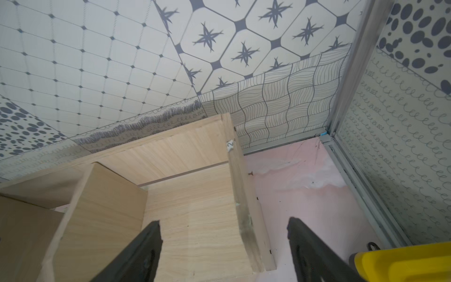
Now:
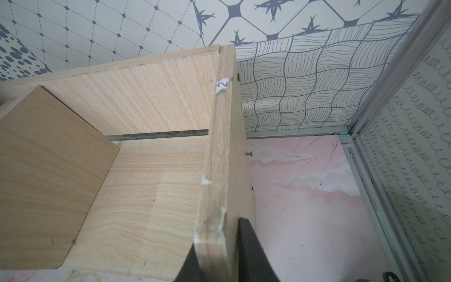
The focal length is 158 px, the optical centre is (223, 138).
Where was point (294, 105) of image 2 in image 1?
[277, 120]
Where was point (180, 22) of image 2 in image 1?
[174, 80]
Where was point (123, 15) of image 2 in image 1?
[128, 83]
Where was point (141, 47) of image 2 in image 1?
[143, 102]
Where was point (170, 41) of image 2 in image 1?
[167, 94]
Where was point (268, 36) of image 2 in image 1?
[245, 76]
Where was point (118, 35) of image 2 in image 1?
[124, 97]
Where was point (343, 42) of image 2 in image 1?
[303, 69]
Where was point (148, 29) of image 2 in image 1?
[148, 89]
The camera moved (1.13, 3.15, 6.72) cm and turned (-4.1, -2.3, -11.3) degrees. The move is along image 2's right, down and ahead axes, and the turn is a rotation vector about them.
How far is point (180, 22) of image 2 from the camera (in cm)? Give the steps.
Match in image 1: (174, 80)
Lens distortion: small, but non-square pixels can throw off triangulation
Estimated depth ≈ 30.2 cm
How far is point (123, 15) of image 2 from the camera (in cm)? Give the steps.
Match in image 1: (128, 83)
Lens distortion: small, but non-square pixels can throw off triangulation
Estimated depth ≈ 29.9 cm
